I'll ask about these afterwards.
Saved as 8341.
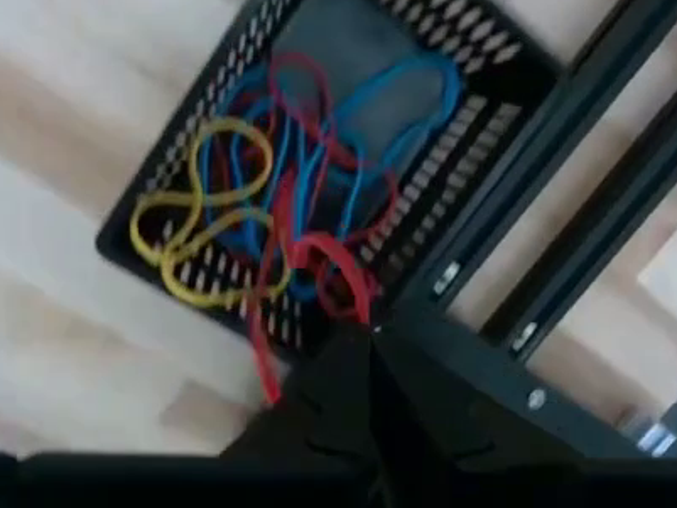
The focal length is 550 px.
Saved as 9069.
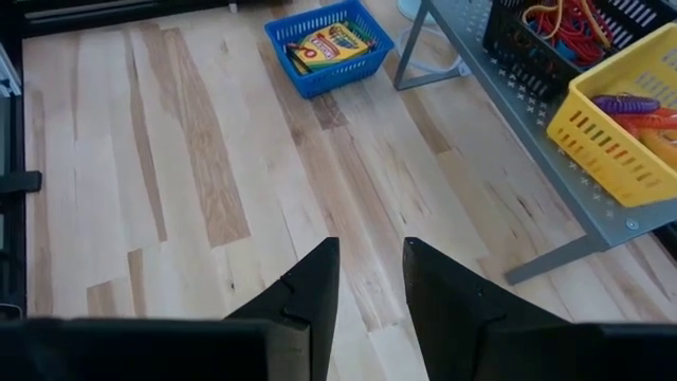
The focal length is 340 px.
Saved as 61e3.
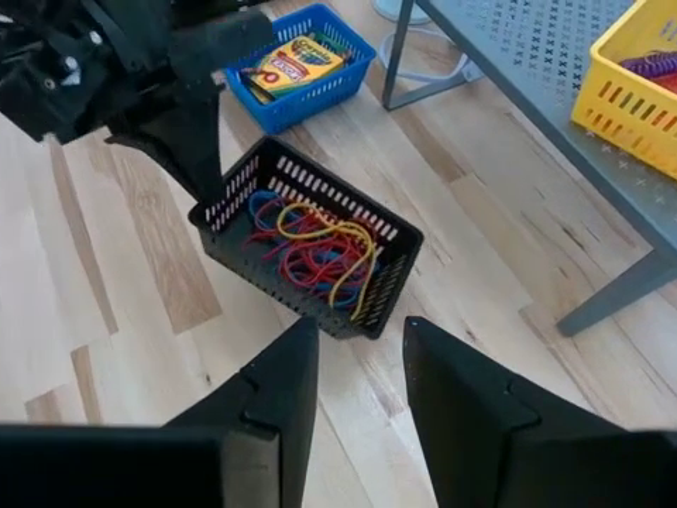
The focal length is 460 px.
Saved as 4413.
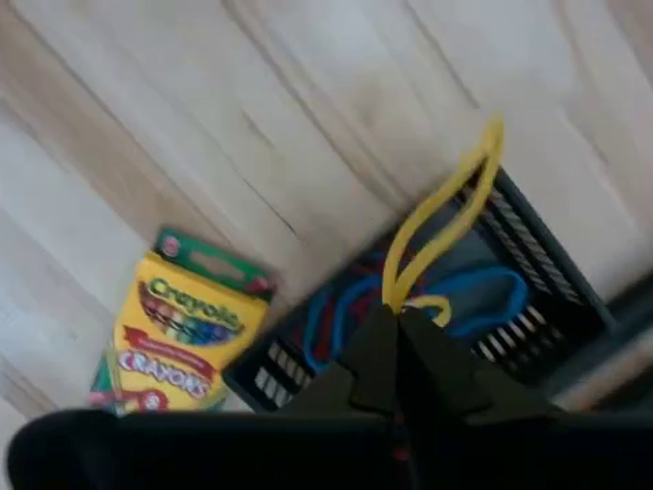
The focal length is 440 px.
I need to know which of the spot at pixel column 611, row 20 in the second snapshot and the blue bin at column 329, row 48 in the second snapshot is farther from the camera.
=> the blue bin at column 329, row 48 in the second snapshot
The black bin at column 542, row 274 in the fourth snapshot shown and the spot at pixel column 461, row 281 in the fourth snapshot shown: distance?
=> 42 mm
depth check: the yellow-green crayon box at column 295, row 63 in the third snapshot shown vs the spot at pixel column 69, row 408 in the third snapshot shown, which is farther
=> the yellow-green crayon box at column 295, row 63 in the third snapshot shown
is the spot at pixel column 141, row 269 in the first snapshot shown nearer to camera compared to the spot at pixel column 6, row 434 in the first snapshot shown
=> yes
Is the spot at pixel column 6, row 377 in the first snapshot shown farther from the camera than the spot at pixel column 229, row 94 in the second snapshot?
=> no
